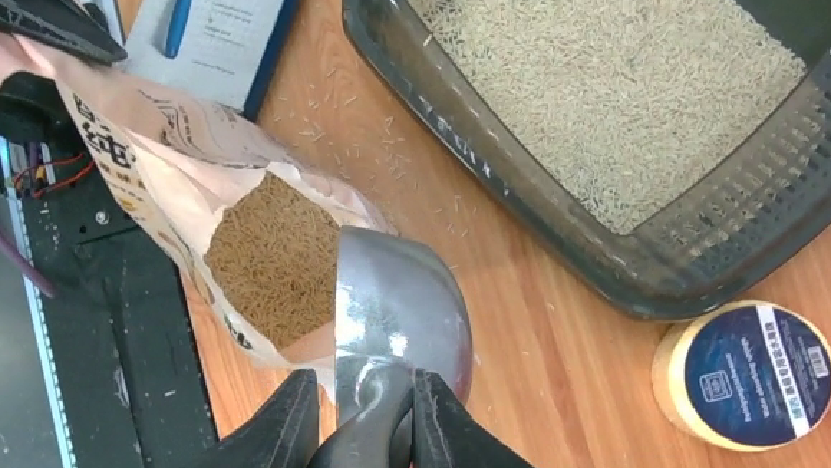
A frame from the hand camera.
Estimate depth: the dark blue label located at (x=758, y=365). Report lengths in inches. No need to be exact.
around 16 in

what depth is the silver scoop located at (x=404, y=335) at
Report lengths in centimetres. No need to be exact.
around 17 cm

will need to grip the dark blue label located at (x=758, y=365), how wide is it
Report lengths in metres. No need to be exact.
around 0.09 m

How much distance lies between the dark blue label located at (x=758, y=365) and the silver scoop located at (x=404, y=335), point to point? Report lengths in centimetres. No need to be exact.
around 36 cm

